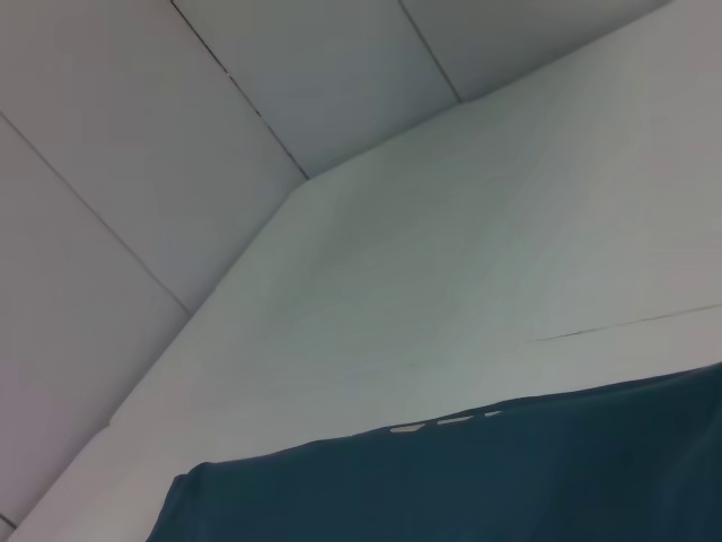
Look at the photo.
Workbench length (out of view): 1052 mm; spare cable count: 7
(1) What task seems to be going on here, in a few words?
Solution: No clear task visible
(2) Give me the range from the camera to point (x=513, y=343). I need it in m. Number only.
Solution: 0.498
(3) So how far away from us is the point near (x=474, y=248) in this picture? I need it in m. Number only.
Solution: 0.655
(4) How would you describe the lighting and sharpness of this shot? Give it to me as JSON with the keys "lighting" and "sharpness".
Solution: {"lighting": "dim and soft", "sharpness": "somewhat soft, with little fine detail"}
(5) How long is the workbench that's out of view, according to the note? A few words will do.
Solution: 1052 mm
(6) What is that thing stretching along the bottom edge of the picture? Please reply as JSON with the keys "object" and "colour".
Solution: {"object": "something that looks like dark fabric", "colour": "dark teal blue"}
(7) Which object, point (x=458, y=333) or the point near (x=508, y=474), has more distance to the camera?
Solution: point (x=458, y=333)
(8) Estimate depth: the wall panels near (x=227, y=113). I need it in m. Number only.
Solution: 1.208
